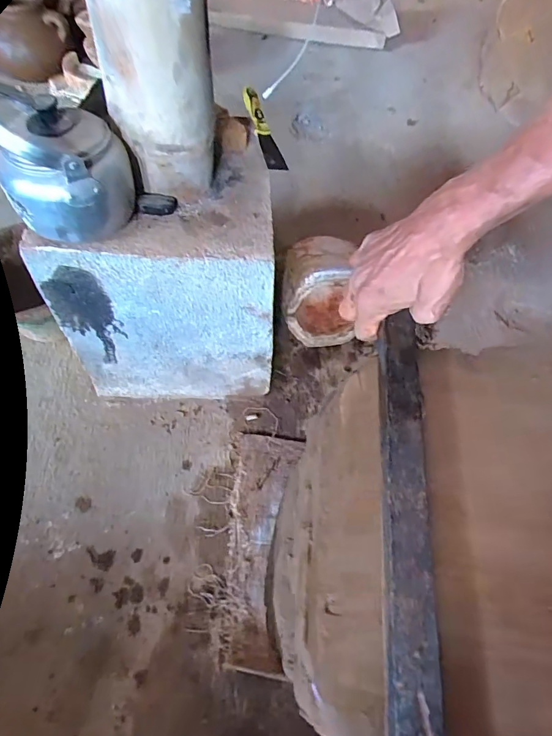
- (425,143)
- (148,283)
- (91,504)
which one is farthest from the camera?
(425,143)

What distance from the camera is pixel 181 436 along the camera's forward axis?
2.955ft

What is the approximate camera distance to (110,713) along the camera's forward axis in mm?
652

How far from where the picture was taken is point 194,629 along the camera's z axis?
71.8 centimetres

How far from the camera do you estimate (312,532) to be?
1.156 feet

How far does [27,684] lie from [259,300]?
2.173 ft

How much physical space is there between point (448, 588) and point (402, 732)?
94 millimetres

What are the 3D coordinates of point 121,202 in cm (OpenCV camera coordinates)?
(-20.0, -21.4, 57.6)

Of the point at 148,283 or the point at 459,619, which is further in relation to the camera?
the point at 148,283

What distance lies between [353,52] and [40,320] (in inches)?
66.36

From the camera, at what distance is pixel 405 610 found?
0.961ft

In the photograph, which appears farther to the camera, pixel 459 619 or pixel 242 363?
pixel 242 363

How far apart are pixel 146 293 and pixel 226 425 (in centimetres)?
35.4

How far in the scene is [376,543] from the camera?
0.340m

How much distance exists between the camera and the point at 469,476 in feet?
1.176

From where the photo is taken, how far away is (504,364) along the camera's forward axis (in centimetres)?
41.0

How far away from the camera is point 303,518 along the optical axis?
375 mm

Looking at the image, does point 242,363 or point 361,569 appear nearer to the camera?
point 361,569

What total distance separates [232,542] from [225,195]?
58.2 centimetres

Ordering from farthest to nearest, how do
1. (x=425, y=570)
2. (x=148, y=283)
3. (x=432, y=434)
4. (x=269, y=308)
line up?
(x=269, y=308)
(x=148, y=283)
(x=432, y=434)
(x=425, y=570)

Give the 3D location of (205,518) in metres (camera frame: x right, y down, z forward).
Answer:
(-0.130, 0.276, 0.818)

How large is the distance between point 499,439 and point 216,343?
51.2cm

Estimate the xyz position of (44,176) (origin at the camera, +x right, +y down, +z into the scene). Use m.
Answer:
(-0.270, -0.224, 0.520)
